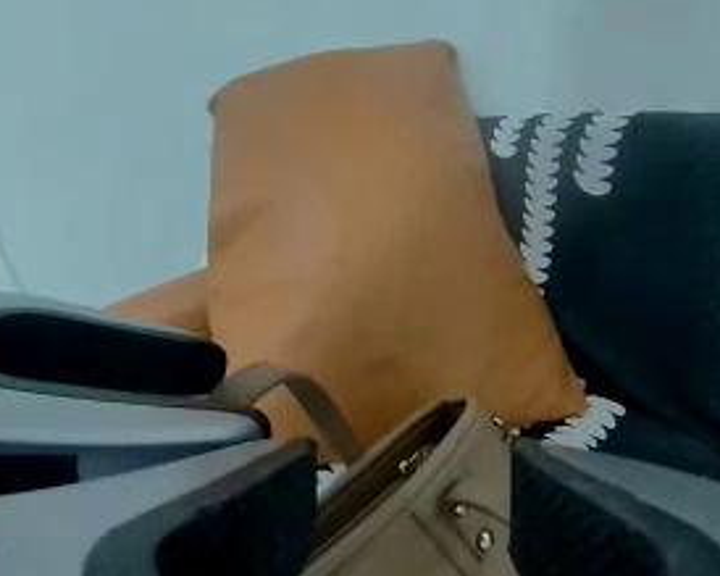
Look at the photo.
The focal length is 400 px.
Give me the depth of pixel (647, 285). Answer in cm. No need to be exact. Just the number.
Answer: 34
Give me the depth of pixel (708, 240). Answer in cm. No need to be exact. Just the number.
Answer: 28
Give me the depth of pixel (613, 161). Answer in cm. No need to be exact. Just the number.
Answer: 35
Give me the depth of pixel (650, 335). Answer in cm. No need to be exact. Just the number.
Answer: 35
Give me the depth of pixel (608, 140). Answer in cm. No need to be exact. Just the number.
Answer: 36
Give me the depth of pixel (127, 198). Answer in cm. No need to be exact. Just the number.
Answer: 107
